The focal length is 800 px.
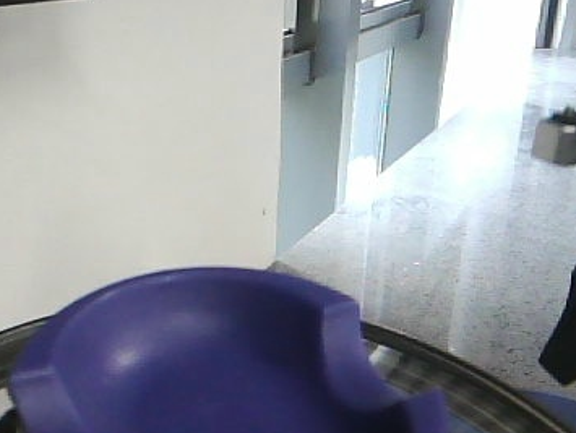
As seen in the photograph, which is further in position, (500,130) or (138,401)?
(500,130)

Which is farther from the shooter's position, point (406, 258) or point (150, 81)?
point (406, 258)

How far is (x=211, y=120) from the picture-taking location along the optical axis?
66.1cm

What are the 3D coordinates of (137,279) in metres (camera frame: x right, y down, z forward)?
(-0.025, 0.010, 0.129)

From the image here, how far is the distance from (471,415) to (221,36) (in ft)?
1.710

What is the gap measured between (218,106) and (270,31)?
0.362ft

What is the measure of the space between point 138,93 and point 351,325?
0.459m

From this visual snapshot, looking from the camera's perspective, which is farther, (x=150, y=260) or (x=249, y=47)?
(x=249, y=47)

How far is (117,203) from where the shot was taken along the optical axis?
0.554 metres

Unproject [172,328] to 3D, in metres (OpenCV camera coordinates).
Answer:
(-0.018, 0.018, 0.127)

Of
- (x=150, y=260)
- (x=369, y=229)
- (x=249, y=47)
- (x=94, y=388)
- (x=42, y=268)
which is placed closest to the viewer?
(x=94, y=388)

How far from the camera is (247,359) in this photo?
125 mm

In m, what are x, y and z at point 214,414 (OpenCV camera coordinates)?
(-0.011, 0.029, 0.116)

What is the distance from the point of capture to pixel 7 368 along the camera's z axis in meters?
0.174

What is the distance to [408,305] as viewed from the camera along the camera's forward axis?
2.502 feet

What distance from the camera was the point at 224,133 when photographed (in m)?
0.690

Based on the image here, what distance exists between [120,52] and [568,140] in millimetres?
282

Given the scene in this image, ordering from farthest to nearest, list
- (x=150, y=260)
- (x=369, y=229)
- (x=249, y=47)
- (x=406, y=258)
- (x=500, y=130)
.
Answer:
1. (x=500, y=130)
2. (x=369, y=229)
3. (x=406, y=258)
4. (x=249, y=47)
5. (x=150, y=260)

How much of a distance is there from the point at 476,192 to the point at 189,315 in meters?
0.991

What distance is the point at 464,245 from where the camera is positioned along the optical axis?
2.971 feet

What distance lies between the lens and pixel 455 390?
18.4 cm

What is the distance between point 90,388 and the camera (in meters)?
0.113

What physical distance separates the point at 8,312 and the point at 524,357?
1.412ft
